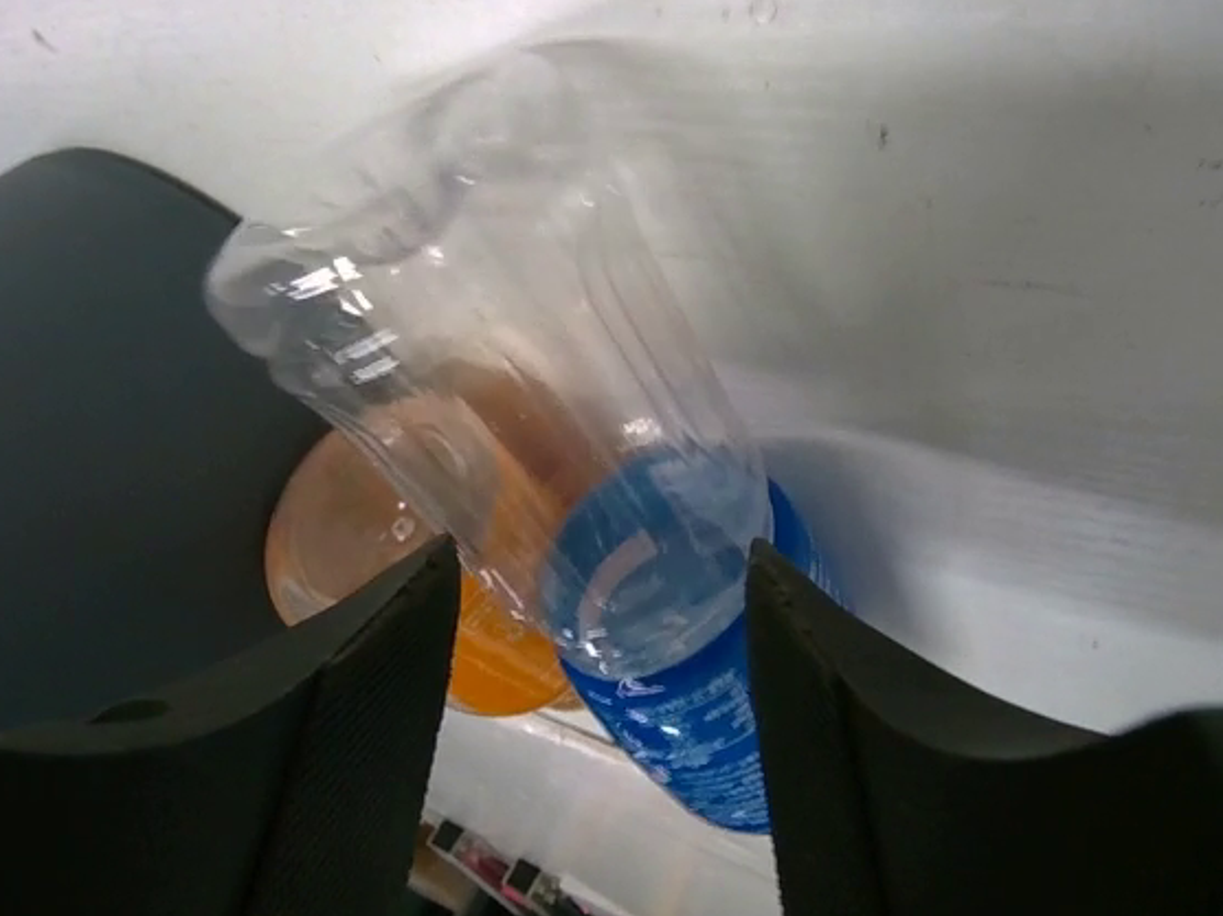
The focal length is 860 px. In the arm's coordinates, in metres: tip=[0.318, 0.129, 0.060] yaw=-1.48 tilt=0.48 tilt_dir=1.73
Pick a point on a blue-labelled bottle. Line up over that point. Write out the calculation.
Blue-labelled bottle: at (659, 581)
Going straight down, the gripper lands at: (613, 537)
Gap right in the image ≈ 0.009 m
Gap up in the image ≈ -0.007 m
Image right, in the arm's axes = (cos(yaw), sin(yaw)) = (cos(-1.48), sin(-1.48)) = (0.091, -0.996)
Image up, in the arm's axes = (-sin(yaw), cos(yaw)) = (0.996, 0.091)
Move = gap right × image right + gap up × image up = 0.009 × (0.091, -0.996) + (-0.007) × (0.996, 0.091) = (-0.006, -0.010) m
New position = tip + move = (0.318, 0.129) + (-0.006, -0.010) = (0.312, 0.119) m
Distance to move = √((-0.006)² + (-0.010)²) = 0.012 m
Already lined up (within 0.02 m)? 0.012 < 0.02, so yes
